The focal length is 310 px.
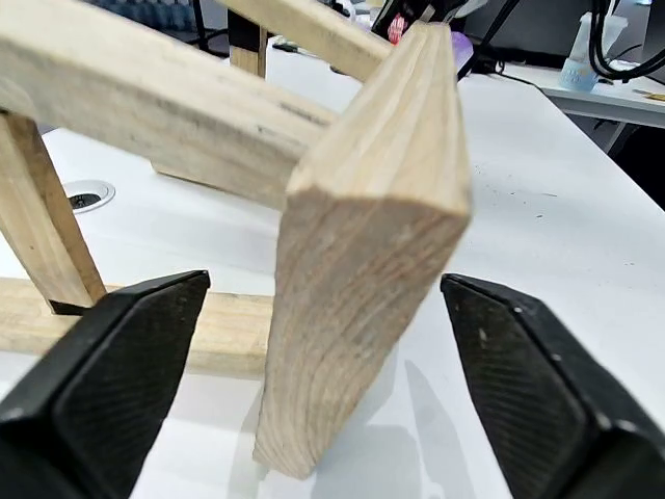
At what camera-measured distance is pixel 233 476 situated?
12.4cm

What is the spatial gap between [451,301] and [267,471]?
9.9 centimetres

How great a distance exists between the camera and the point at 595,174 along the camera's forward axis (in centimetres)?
37.7

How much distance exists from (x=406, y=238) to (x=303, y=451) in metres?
0.09

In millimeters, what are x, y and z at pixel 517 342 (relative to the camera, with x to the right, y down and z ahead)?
(37, 15, 62)

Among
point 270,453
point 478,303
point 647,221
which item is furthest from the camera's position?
point 647,221

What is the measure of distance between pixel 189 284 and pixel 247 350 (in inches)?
2.73

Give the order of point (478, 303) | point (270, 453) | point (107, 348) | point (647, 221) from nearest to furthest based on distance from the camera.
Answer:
point (107, 348) < point (478, 303) < point (270, 453) < point (647, 221)

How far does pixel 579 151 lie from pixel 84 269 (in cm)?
55.6

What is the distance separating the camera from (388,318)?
0.07 meters

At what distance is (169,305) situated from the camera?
3.10 inches

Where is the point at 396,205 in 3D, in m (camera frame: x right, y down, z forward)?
(0.011, -0.010, 0.054)

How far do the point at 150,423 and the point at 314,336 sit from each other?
41mm

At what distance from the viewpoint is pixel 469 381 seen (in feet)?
0.28

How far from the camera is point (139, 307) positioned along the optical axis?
0.07 meters

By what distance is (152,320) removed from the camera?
0.232ft

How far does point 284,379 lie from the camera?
89mm

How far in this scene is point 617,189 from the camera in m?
0.35

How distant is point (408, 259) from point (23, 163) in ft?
0.41

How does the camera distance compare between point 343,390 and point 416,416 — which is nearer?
point 343,390

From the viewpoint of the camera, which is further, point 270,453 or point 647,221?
point 647,221

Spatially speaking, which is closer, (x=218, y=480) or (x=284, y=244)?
(x=284, y=244)

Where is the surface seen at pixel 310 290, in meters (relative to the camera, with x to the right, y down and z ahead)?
(-0.005, 0.005, 0.068)
